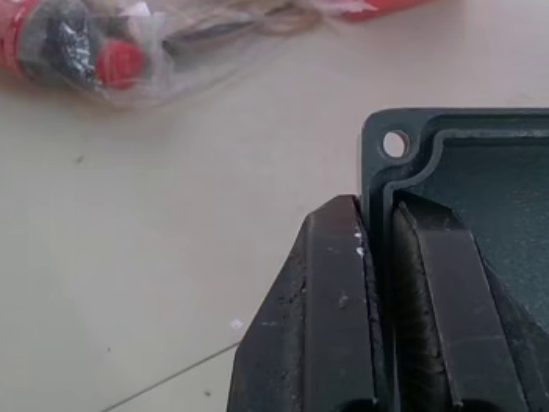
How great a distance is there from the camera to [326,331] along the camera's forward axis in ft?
0.210

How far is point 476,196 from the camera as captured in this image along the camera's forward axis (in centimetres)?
10.1

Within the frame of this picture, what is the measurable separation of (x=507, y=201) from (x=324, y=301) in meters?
0.049

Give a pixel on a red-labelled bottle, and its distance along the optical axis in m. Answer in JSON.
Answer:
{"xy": [49, 38], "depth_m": 0.374}

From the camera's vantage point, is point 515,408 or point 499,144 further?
point 499,144

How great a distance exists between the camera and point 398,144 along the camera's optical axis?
0.089 m

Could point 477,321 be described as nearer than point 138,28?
Yes

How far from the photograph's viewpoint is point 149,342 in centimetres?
27.0

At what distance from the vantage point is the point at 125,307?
0.925 ft

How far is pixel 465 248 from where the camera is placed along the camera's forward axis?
2.89 inches

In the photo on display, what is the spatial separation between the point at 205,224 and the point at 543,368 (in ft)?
0.881

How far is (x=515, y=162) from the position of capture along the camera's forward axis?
0.332 feet

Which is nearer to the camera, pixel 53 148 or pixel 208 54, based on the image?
pixel 53 148

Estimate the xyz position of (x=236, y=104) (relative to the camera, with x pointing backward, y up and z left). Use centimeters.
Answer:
(-40.8, 6.8, 2.4)

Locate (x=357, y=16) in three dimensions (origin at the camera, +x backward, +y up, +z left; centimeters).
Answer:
(-51.7, 16.2, -7.1)

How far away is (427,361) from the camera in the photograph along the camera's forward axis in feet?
0.212
